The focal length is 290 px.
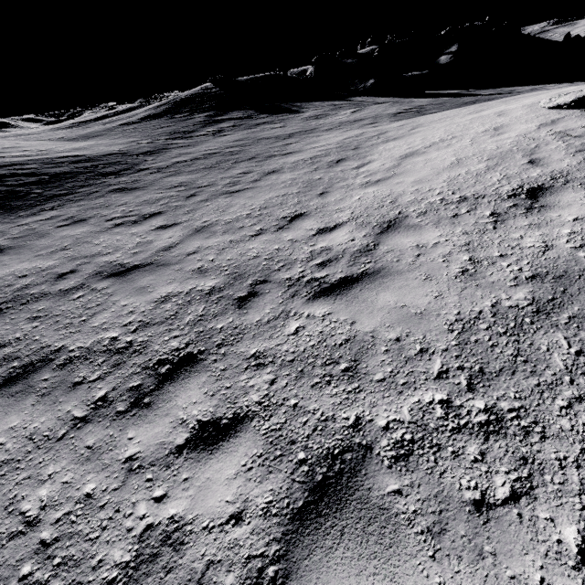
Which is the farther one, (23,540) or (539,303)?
(539,303)

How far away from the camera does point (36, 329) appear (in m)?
4.52

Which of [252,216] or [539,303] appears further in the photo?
[252,216]

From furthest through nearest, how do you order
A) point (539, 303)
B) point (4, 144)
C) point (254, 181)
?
point (4, 144)
point (254, 181)
point (539, 303)

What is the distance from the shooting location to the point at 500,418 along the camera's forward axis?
2.30m

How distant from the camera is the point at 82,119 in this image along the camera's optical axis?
126 ft

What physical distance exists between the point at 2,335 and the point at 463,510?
619cm

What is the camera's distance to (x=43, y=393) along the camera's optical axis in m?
3.45

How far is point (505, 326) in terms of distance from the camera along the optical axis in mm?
2881

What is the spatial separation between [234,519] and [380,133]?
1279 centimetres

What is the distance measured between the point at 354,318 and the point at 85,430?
3.07m

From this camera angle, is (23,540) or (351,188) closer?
(23,540)

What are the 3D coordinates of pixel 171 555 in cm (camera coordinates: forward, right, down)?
(204, -85, 183)

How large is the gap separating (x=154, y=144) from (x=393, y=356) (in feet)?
58.4

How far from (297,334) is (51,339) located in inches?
144

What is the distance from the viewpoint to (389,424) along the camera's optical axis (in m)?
2.45

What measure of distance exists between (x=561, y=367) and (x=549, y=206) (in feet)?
9.68

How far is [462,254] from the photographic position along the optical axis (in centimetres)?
388

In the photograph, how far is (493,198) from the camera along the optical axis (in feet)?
15.9

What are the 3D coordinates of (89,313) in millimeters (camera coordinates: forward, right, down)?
(4648, -3232, 341)

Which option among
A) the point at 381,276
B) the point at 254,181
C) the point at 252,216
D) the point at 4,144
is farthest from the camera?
the point at 4,144

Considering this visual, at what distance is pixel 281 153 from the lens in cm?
1184

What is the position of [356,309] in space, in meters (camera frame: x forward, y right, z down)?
(3.59, 0.79, 0.21)
